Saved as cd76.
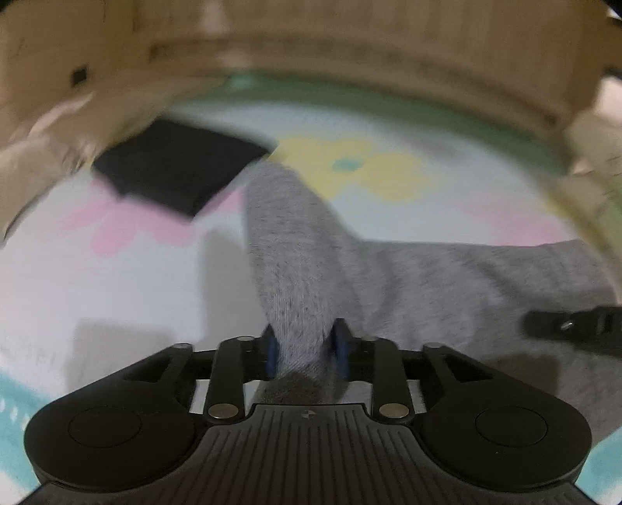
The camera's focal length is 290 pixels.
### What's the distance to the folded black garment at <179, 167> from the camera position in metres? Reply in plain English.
Seen from the camera, the folded black garment at <179, 167> lies at a depth of 0.335 metres.

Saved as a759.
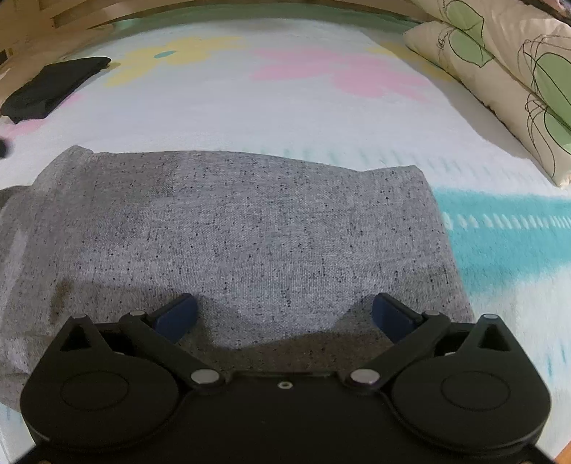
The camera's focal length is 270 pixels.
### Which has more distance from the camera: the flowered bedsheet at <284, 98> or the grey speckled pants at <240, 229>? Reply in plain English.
Depth comparison of the grey speckled pants at <240, 229> and the flowered bedsheet at <284, 98>: the farther is the flowered bedsheet.

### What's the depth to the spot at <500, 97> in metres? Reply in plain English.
From the look of it, the spot at <500, 97> is 0.299 metres from the camera.

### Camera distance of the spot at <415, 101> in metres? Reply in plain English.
The spot at <415, 101> is at a depth of 0.325 metres.

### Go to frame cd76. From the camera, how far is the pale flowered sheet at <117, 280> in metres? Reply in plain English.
From where the picture was taken, the pale flowered sheet at <117, 280> is about 0.219 metres away.

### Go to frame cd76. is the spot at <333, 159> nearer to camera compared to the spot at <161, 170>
No.

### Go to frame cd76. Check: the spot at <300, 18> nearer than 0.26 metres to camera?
No.

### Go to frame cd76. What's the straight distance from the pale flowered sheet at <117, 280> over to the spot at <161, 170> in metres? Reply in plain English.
The straight-line distance between the pale flowered sheet at <117, 280> and the spot at <161, 170> is 0.173 metres.

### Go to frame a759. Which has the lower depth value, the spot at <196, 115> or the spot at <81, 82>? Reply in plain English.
Of the spot at <196, 115> and the spot at <81, 82>, the shallower in depth is the spot at <196, 115>.

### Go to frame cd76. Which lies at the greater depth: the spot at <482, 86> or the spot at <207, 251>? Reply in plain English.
Depth comparison of the spot at <482, 86> and the spot at <207, 251>: the farther is the spot at <482, 86>.

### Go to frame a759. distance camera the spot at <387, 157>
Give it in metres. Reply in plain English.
The z-distance from the camera to the spot at <387, 157> is 0.239 metres.

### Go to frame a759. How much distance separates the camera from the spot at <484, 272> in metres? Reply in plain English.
The estimated depth of the spot at <484, 272> from the camera is 0.166 metres.

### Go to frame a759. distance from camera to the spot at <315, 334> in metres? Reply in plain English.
The spot at <315, 334> sits 0.143 metres from the camera.

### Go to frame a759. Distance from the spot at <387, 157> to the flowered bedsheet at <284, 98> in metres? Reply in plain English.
The spot at <387, 157> lies at a distance from the flowered bedsheet at <284, 98> of about 0.146 metres.

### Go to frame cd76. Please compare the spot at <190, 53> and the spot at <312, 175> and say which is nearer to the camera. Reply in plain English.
Of the spot at <190, 53> and the spot at <312, 175>, the shallower in depth is the spot at <312, 175>.

